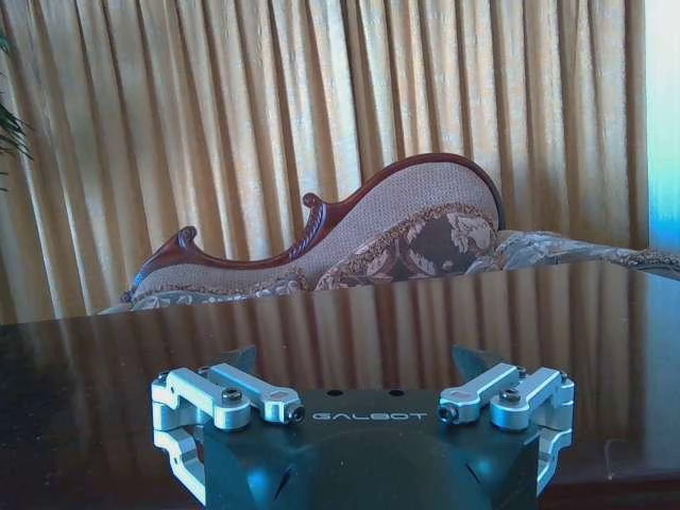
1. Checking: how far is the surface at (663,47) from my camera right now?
about 172.9 centimeters
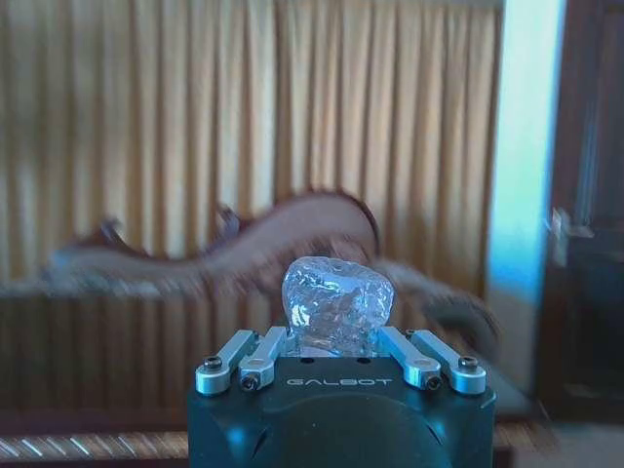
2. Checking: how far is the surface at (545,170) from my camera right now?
about 179.9 centimeters
